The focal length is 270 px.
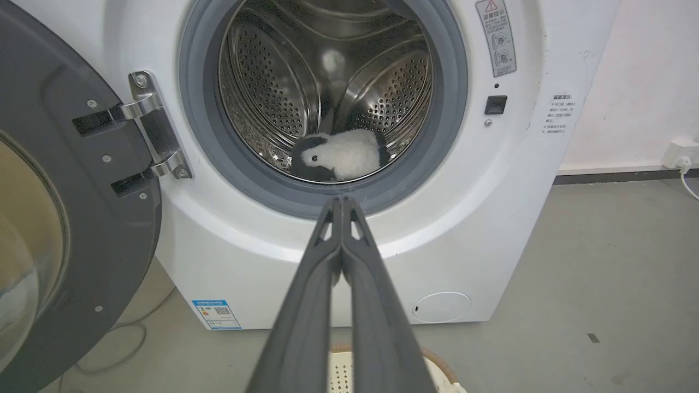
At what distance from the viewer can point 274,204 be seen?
40.8 centimetres

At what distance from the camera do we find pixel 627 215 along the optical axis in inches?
32.02

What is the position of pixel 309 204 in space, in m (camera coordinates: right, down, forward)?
(-0.056, 0.022, 0.414)

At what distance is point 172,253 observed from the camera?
0.440 m

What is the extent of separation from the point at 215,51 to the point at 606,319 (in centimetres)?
89.7

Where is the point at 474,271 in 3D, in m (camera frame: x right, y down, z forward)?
(0.224, 0.141, 0.459)

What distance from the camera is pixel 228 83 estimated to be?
39.9cm

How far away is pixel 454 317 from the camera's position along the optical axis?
0.544 meters

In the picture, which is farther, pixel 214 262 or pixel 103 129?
pixel 214 262

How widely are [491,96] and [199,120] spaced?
359mm

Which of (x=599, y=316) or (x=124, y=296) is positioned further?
(x=599, y=316)

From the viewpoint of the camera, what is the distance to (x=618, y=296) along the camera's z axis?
0.601m

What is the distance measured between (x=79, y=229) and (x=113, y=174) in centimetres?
6.9

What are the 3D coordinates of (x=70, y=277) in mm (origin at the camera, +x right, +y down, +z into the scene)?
(-309, 97, 287)

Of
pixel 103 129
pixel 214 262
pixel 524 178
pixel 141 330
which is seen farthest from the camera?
pixel 141 330

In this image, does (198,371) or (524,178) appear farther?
(198,371)

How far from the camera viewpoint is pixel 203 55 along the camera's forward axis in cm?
29.1

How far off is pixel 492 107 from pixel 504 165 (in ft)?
0.263

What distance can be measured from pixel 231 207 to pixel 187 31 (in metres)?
0.237

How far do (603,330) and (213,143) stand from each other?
2.752 feet

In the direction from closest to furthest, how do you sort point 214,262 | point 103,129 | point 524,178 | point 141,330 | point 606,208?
point 103,129 < point 524,178 < point 214,262 < point 141,330 < point 606,208

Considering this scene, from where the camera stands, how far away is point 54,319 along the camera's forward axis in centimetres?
28.6

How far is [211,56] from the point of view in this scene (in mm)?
301
